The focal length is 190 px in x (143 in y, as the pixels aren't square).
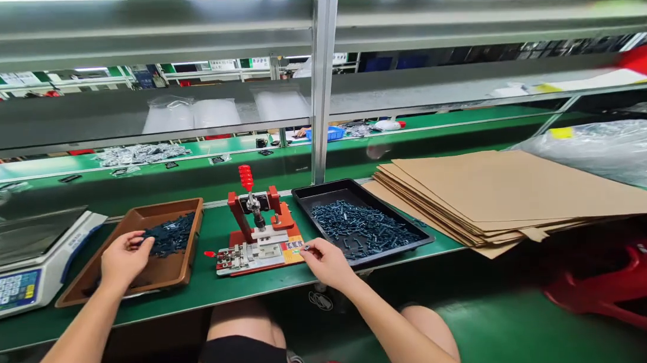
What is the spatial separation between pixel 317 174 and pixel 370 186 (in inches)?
9.74

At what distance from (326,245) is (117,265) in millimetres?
405

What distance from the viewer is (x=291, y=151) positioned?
128.4 cm

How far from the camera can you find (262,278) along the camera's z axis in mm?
416

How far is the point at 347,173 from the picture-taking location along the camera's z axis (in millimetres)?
1052

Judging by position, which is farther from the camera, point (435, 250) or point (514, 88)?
point (514, 88)

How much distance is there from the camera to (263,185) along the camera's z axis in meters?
1.27

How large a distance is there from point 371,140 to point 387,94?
1.24m

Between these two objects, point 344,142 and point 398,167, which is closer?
point 398,167

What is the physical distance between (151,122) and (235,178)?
0.68 metres

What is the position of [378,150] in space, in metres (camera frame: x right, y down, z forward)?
(0.471, -0.367, 1.821)

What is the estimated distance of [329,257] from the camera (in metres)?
0.37

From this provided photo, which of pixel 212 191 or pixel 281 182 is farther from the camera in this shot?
pixel 281 182

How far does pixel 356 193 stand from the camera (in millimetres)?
770

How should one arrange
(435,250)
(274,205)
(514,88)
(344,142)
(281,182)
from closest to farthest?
1. (274,205)
2. (435,250)
3. (514,88)
4. (281,182)
5. (344,142)

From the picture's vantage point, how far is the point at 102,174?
0.85 metres

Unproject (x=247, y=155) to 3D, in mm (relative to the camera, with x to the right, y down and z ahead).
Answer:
(-490, -222, 1133)

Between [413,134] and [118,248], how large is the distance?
191.4 cm

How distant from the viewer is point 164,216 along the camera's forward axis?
569 mm

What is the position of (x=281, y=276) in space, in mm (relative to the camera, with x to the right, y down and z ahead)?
(-102, 305, 426)

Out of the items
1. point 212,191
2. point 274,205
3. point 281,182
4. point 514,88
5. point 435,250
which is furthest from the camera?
point 281,182

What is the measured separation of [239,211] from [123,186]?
3.610 feet

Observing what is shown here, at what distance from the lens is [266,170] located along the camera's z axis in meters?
1.20
